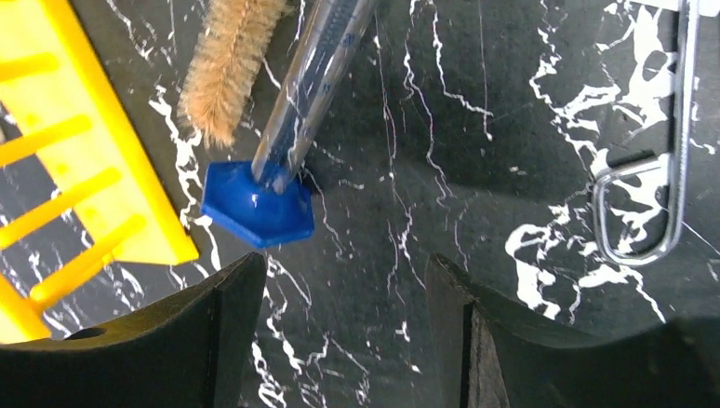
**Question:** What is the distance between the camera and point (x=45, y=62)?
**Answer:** 0.202 m.

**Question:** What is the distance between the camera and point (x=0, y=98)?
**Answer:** 0.234 m.

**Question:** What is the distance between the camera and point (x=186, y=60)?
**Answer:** 0.196 m.

